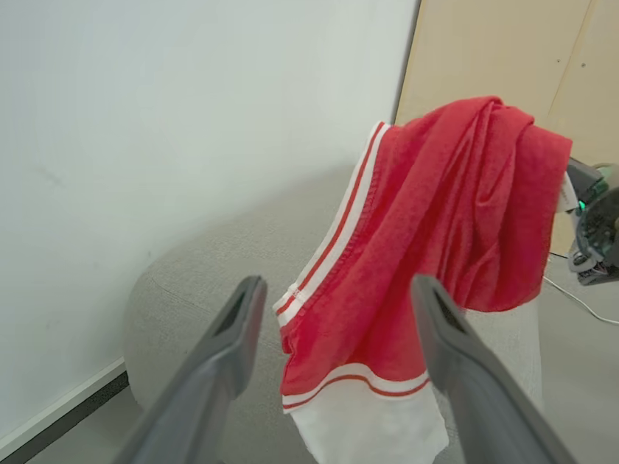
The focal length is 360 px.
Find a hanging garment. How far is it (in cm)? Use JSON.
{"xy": [446, 219], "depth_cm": 22.3}
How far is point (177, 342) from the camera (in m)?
0.459
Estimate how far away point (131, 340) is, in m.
0.506
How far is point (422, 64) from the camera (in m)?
1.459
